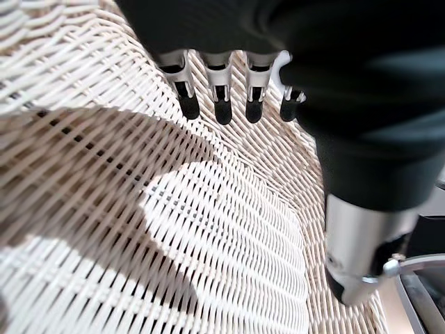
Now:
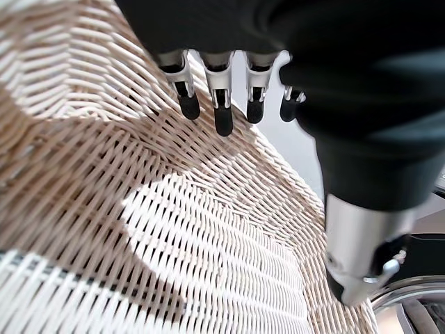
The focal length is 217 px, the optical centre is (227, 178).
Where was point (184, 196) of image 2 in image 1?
[191, 128]
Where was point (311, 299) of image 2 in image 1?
[310, 258]
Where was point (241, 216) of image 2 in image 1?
[246, 166]
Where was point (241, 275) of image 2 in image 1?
[240, 210]
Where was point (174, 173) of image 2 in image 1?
hidden
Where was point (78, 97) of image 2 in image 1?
[104, 16]
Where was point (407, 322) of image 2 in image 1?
[417, 318]
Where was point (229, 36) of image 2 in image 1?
on the gripper
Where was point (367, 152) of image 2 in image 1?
on the gripper
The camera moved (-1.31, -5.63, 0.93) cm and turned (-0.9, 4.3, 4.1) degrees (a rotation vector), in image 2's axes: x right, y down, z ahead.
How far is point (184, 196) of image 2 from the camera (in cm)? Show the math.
Same point in image 1: (191, 128)
Lens distortion: small
Corrected for the turn = (191, 128) rotated by (0.9, -4.3, -4.1) degrees = (170, 127)
Parallax in y = 127 - 196 = -69 px
Pixels from centre = 127 - 178 = -51 px
Depth = (focal length · move down - pixels from centre · move ahead) / parallax = (217 · (-5.63) - (-51) · 0.93) / (-69) = (-1221.71 - (-47.43)) / (-69) = -1174.28 / (-69) = 17.0 cm
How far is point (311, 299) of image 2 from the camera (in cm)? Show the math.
Same point in image 1: (310, 258)
Lens distortion: small
Corrected for the turn = (310, 258) rotated by (0.9, -4.3, -4.1) degrees = (297, 247)
Parallax in y = 247 - 299 = -52 px
Pixels from centre = 247 - 178 = 69 px
Depth = (focal length · move down - pixels from centre · move ahead) / parallax = (217 · (-5.63) - 69 · 0.93) / (-52) = (-1221.71 - 64.17) / (-52) = -1285.88 / (-52) = 24.7 cm
